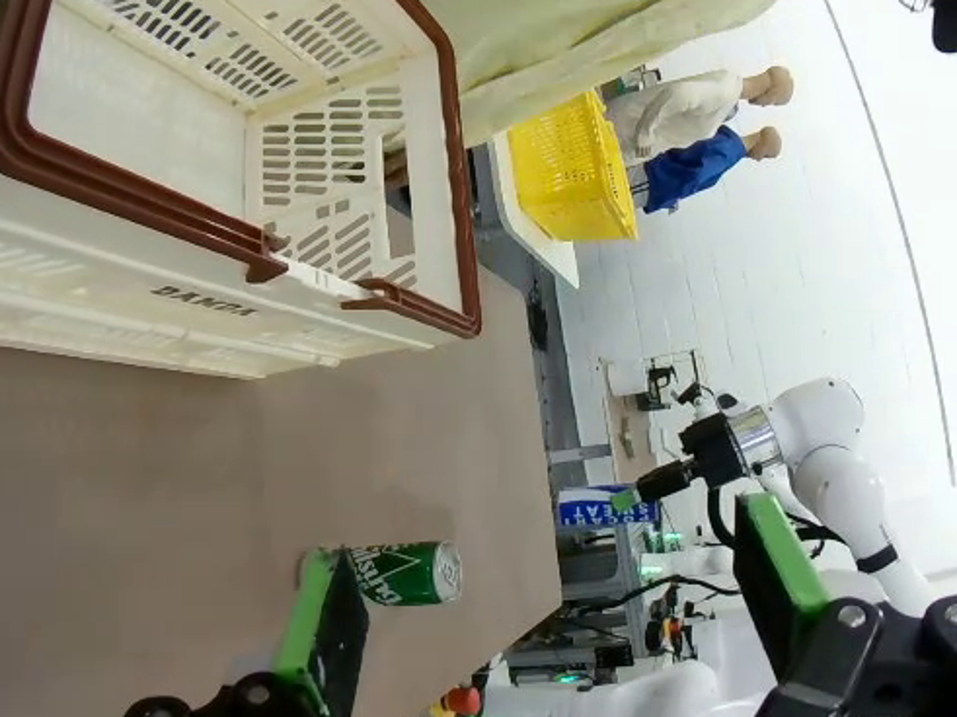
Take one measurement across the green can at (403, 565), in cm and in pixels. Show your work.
Physical size ~ 5.1 cm
Edges: (402, 543), (407, 606)
Size in the image = sqrt((407 - 402)**2 + (606 - 543)**2) = 63 px
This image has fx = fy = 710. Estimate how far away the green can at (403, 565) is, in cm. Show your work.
Depth = focal length * physical size / size in the image = 710 * 5.1 / 63 = 57.5 cm
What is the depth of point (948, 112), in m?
3.908
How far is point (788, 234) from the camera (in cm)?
427.6
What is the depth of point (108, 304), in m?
0.307
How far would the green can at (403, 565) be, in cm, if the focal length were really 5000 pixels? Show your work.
Depth = focal length * physical size / size in the image = 5000 * 5.1 / 63 = 404.8 cm
